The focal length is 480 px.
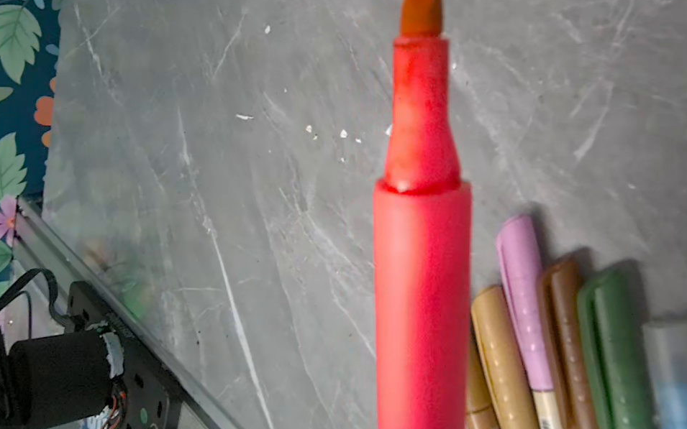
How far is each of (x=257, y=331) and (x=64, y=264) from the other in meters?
0.33

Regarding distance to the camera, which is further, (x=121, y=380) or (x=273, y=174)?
(x=121, y=380)

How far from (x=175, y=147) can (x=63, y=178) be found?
0.24 metres

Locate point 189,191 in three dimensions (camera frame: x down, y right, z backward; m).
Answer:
(-0.016, -0.105, -0.362)

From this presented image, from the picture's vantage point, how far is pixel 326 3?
259mm

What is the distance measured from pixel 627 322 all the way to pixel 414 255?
11.3 centimetres

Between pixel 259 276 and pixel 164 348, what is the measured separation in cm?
13.4

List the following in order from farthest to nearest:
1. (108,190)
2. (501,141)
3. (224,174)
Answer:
1. (108,190)
2. (224,174)
3. (501,141)

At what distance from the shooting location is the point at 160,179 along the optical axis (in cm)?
39.6

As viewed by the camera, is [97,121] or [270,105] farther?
[97,121]

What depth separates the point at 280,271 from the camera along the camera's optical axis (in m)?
0.29

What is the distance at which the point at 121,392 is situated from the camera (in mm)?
404

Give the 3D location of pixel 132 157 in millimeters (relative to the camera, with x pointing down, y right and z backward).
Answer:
(-46, -171, -433)

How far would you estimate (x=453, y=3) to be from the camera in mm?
202

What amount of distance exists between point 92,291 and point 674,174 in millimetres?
477

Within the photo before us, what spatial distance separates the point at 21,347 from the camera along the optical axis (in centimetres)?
38.8

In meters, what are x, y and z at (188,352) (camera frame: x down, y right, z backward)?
(0.091, -0.105, -0.363)

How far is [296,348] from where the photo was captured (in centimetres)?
27.7

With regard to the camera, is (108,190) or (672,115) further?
(108,190)

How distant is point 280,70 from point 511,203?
0.538 ft

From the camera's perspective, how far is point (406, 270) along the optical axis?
7.0 centimetres

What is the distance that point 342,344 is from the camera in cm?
25.1

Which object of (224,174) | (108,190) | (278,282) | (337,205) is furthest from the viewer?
(108,190)
